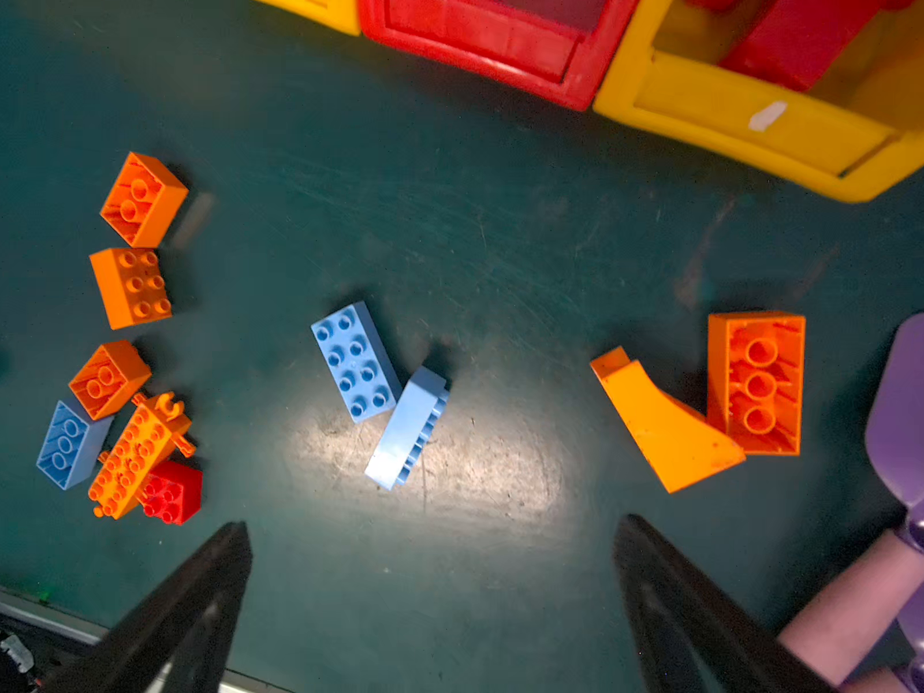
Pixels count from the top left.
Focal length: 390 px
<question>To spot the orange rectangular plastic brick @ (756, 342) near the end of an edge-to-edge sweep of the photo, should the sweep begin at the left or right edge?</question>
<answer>left</answer>
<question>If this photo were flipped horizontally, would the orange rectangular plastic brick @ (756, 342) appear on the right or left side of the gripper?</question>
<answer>left</answer>
